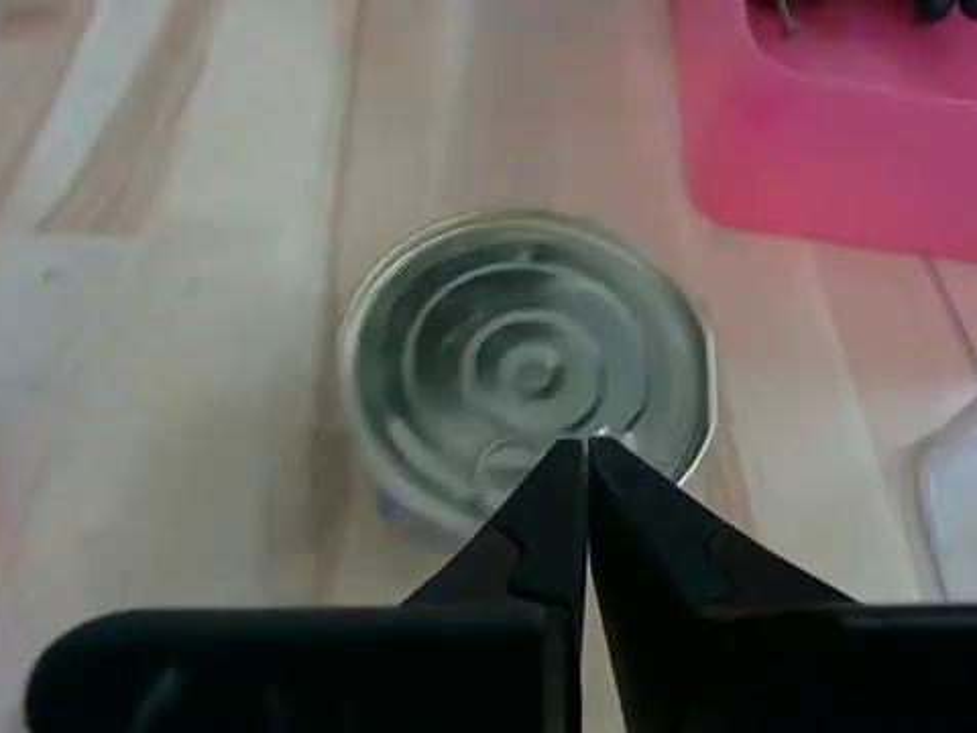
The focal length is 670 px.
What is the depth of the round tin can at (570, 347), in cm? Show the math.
Physical span ≈ 8.1 cm
Edges: (342, 404), (694, 317)
Apparent span = √((694 − 342)² + (404 − 317)²) = 363 px
Depth = focal length × physical span ÷ apparent span = 670 × 8.1 ÷ 363 = 15.0 cm
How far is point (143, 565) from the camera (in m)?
0.157
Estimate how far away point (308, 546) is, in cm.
16.4
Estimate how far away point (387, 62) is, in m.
0.259
